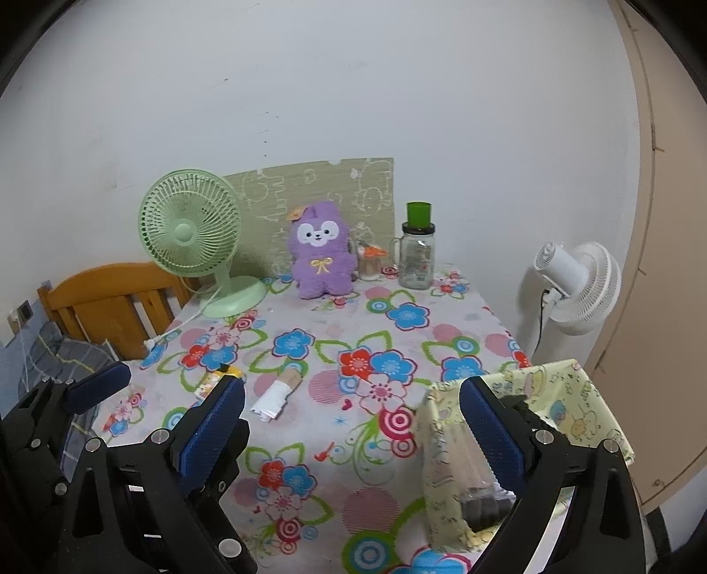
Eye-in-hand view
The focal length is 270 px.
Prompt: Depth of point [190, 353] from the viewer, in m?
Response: About 0.449 meters

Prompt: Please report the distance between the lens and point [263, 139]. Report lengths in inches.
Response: About 21.2 inches

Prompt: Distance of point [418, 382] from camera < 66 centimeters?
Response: Yes

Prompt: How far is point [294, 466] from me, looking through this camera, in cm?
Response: About 26.8 centimeters

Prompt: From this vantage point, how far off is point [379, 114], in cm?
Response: About 52.5 centimeters

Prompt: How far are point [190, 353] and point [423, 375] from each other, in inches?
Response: About 16.5 inches

